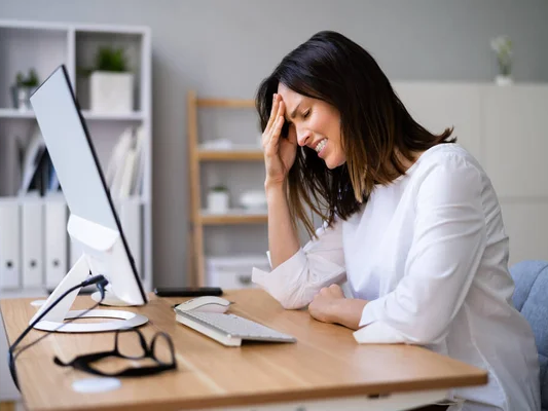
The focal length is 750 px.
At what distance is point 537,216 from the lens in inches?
164

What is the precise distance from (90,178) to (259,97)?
31.8 inches

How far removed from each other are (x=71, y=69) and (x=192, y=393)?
284cm

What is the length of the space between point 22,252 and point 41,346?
2.25m

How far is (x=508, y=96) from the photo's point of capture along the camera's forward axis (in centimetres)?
415

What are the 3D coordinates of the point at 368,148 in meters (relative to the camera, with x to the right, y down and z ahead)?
(0.21, -0.13, 1.69)

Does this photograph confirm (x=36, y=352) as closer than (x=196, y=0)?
Yes

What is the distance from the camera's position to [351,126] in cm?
167

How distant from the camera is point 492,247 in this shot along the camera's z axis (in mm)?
1565

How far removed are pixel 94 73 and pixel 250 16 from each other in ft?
3.14

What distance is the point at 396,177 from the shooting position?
168cm

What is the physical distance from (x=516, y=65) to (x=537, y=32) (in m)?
0.25

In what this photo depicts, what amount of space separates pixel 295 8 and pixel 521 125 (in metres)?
1.41

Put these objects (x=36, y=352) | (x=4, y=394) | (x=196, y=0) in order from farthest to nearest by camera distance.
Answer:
(x=196, y=0) > (x=4, y=394) > (x=36, y=352)

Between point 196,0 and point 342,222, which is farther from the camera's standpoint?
point 196,0

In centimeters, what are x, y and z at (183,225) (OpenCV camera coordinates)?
(-48, 11, 401)

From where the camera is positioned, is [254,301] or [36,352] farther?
[254,301]

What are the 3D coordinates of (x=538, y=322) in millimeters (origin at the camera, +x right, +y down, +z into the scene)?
(615, 272, 1753)

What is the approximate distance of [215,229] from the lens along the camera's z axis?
4.08 metres

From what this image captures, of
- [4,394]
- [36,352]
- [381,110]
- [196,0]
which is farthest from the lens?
[196,0]

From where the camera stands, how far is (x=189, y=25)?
13.1ft

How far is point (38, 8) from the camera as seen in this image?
3.77m

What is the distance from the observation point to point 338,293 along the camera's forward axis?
1707 millimetres
